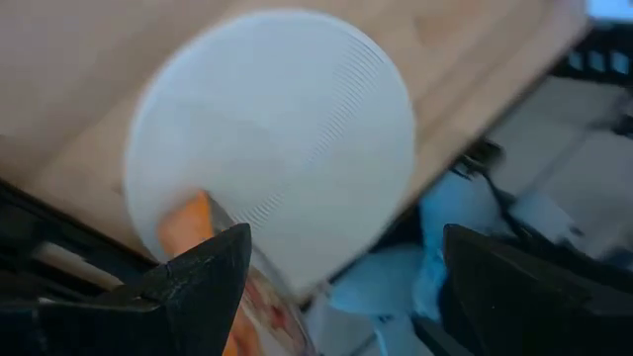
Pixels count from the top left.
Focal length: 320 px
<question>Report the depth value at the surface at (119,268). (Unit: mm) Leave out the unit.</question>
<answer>323</answer>
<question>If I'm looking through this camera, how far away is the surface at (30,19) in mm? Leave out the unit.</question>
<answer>246</answer>
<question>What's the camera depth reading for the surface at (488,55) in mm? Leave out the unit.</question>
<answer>462</answer>
